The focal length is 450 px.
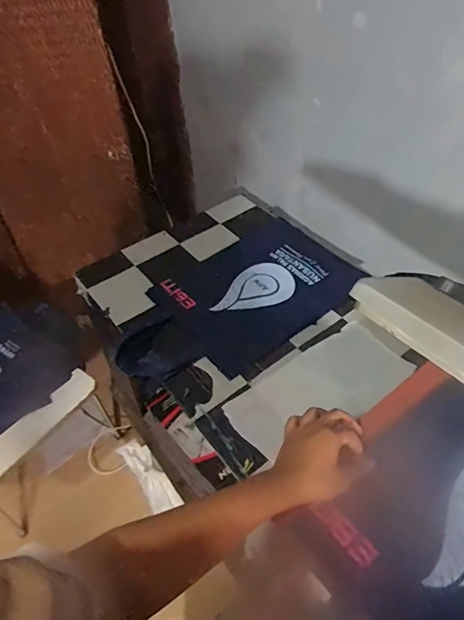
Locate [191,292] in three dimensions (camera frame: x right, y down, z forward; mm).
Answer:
(-90, -39, 1009)

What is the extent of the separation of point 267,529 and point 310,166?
0.920 meters

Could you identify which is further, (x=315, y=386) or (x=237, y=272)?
(x=237, y=272)

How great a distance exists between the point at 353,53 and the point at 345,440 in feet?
2.557

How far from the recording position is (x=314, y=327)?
3.046 feet

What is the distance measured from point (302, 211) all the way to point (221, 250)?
0.306m

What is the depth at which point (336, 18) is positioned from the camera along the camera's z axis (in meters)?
0.899

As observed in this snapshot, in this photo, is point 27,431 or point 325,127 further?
point 27,431

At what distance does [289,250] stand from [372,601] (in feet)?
2.513

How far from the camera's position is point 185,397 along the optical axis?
83.3cm

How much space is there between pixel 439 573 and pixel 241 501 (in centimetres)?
22.3

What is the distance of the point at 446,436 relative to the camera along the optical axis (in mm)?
592

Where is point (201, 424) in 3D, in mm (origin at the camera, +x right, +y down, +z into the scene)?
(-53, 202, 792)

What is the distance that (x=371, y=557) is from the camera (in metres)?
0.487

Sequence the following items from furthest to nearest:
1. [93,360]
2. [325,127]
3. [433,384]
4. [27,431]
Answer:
[93,360] → [27,431] → [325,127] → [433,384]

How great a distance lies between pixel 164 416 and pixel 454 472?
2.741 feet

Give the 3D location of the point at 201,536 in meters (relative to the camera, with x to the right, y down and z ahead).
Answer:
(-0.032, 0.231, 0.461)

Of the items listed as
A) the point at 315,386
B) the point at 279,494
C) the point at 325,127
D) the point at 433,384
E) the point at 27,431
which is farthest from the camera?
the point at 27,431

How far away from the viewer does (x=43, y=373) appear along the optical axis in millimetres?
1326

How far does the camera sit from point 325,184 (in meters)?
1.174

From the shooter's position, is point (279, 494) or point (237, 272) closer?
point (279, 494)

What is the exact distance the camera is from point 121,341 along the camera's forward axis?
3.014 feet

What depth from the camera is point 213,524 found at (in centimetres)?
46.6
